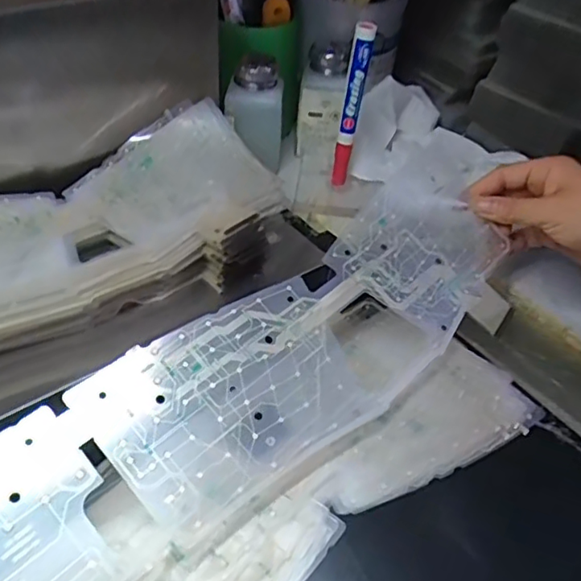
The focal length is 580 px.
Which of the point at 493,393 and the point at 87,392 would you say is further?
the point at 493,393

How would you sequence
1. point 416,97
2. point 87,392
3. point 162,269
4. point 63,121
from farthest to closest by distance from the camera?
1. point 416,97
2. point 63,121
3. point 162,269
4. point 87,392

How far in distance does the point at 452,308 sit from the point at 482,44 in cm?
30.7

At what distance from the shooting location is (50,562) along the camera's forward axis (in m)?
0.256

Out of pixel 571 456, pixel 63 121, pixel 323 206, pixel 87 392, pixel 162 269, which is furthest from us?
pixel 323 206

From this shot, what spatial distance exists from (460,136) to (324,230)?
0.201 m

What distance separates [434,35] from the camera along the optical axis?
62.4 cm

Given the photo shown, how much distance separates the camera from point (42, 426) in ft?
0.936

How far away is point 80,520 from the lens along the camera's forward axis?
268 mm

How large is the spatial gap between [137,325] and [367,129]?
0.300 m

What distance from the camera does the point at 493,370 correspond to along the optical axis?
393 millimetres

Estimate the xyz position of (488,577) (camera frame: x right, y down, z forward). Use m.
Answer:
(0.104, 0.150, 0.302)

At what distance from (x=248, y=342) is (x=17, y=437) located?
13.1 centimetres

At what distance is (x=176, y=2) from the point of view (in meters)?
0.451

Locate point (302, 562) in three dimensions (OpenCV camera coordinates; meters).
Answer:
(0.006, 0.139, 0.295)

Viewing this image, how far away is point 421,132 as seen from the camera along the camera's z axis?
594 mm

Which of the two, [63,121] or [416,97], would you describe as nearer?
[63,121]

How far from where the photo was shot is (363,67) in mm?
474

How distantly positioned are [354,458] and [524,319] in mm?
187

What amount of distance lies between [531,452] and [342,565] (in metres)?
0.141

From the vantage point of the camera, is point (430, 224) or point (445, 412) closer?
point (445, 412)

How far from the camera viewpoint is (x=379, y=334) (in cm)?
41.1

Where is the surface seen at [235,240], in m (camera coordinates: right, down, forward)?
(-0.040, -0.037, 0.422)
